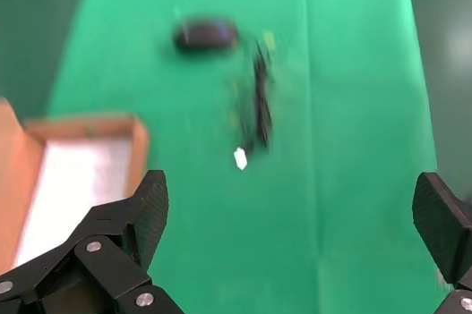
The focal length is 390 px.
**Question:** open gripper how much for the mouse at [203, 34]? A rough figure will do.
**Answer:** 5 cm

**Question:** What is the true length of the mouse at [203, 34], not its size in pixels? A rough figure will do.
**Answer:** 10 cm

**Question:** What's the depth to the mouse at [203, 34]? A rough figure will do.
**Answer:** 57 cm

